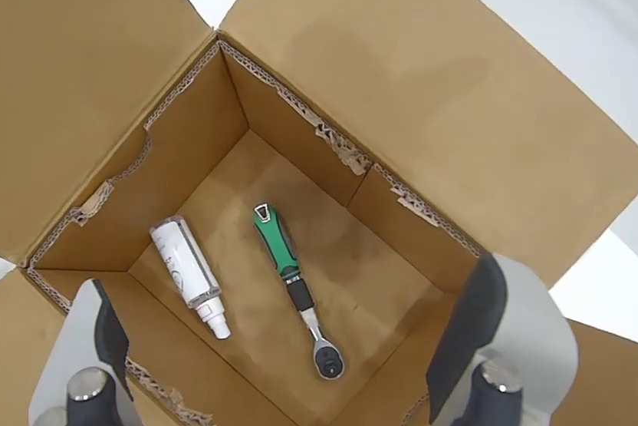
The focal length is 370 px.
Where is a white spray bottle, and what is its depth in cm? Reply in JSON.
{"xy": [186, 278], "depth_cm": 38.0}
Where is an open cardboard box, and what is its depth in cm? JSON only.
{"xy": [437, 90], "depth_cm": 25.2}
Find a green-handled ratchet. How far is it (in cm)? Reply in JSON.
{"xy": [294, 290], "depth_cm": 39.8}
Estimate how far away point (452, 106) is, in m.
0.25
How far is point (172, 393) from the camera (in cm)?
28.4
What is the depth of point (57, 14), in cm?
22.5
